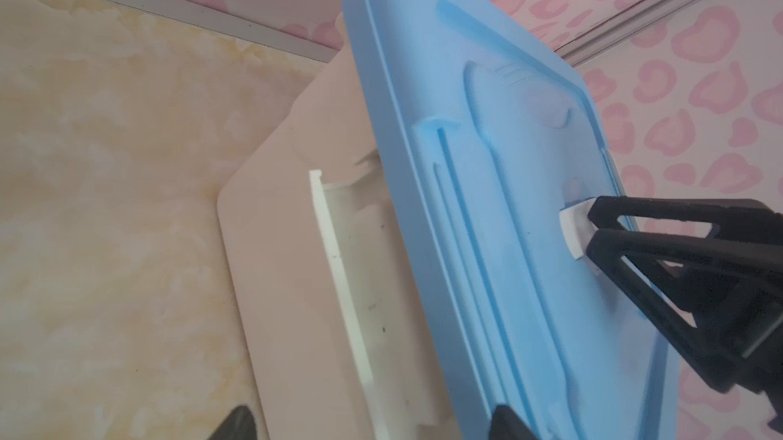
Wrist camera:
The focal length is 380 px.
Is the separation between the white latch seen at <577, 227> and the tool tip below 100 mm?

no

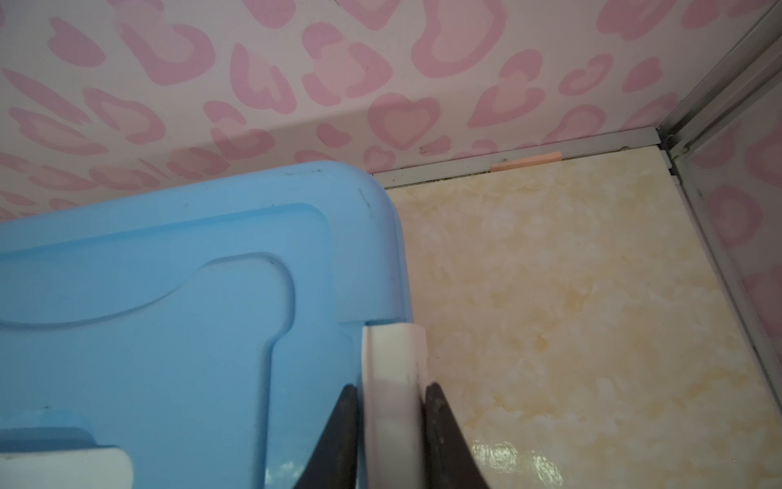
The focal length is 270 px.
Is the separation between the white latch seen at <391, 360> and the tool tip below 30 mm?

yes

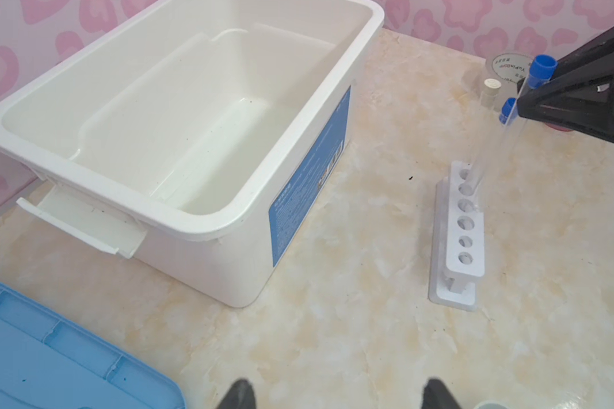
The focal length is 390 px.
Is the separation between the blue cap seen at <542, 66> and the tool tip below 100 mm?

no

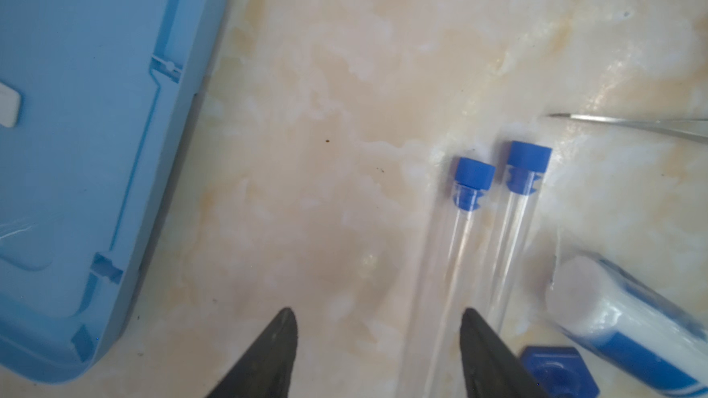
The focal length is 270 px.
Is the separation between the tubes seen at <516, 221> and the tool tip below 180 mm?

yes

